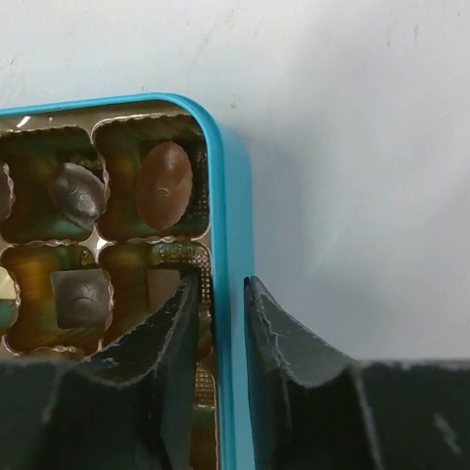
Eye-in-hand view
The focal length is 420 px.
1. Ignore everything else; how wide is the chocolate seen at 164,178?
0.9 in
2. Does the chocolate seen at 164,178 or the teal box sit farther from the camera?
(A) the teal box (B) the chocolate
B
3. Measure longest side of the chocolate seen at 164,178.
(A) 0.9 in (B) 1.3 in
B
